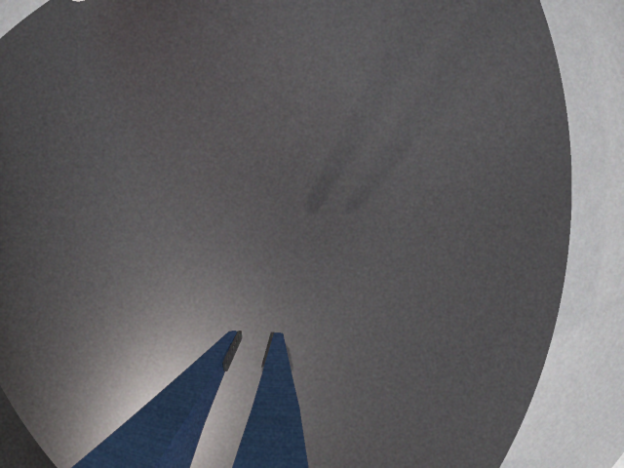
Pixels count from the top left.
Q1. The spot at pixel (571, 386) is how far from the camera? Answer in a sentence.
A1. I'd estimate 1.069m.

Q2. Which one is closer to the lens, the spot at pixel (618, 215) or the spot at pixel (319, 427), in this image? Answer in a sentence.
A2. I'd say the spot at pixel (319, 427).

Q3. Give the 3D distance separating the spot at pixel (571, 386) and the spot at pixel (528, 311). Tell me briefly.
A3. About 1.819m apart.

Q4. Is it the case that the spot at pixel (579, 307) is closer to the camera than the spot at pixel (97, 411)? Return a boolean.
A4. False

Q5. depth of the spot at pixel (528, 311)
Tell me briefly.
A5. 0.191m from the camera.

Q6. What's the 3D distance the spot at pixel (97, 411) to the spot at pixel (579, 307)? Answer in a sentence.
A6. My estimate is 1.688m.

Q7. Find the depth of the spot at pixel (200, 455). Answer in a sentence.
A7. It's roughly 0.218m from the lens.

